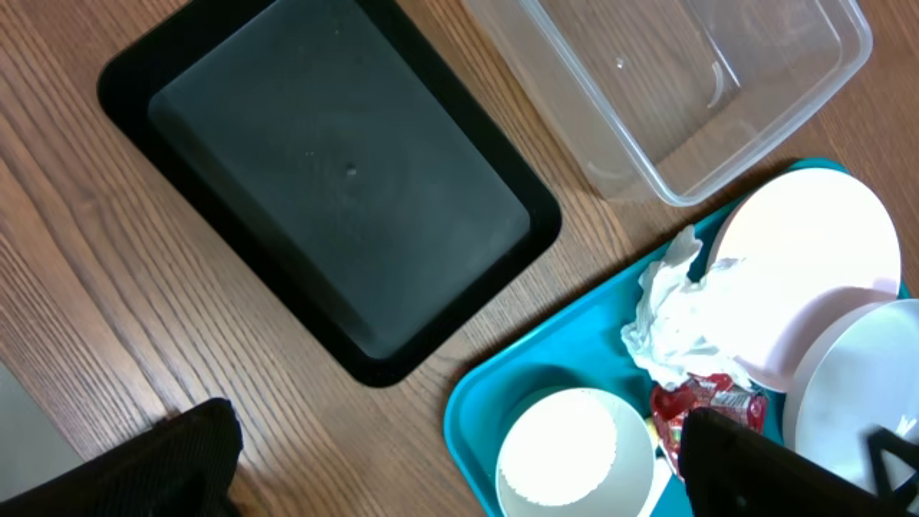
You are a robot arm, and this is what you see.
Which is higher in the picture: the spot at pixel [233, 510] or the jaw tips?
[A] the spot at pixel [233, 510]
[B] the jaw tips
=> B
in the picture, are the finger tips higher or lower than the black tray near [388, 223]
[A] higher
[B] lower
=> B
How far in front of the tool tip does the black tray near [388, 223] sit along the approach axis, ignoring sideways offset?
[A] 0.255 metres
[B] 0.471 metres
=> A
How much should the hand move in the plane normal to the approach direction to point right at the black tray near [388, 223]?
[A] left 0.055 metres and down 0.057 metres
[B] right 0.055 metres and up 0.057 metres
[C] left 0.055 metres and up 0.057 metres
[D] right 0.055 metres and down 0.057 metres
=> A
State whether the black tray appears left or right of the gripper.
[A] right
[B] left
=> B
